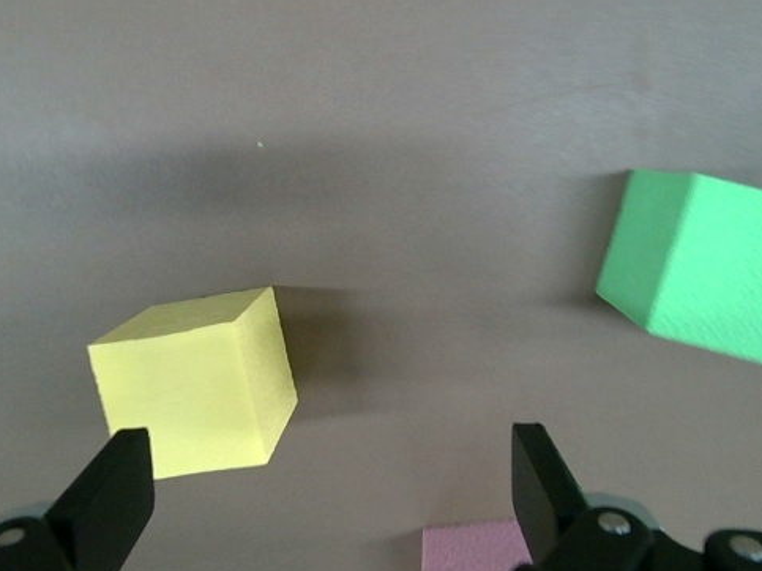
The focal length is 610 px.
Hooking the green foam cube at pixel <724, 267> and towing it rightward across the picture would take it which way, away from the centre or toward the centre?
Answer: away from the centre
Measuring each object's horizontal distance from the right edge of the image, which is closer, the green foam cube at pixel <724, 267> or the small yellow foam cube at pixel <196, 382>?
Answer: the green foam cube
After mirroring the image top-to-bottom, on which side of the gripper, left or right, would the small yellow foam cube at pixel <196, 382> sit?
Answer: left
